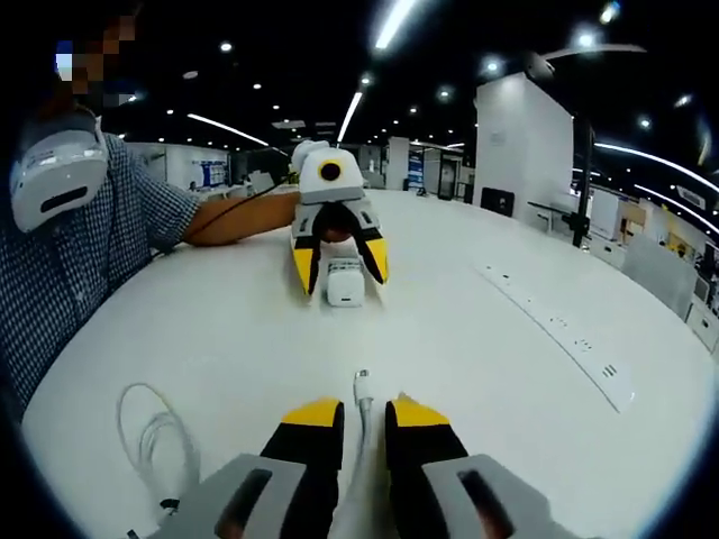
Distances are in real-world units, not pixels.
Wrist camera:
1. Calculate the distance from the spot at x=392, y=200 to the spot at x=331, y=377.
around 39.3 inches
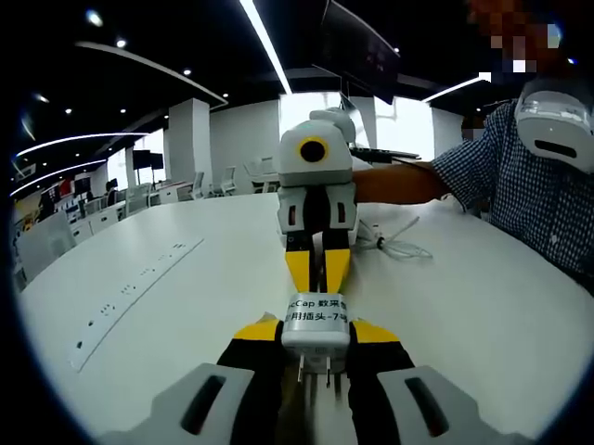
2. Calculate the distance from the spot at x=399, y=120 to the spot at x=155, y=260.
around 208.9 inches
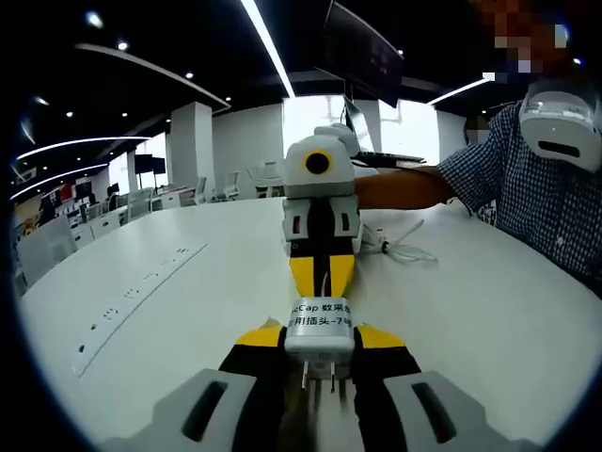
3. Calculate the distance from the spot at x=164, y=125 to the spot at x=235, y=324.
around 238.9 inches
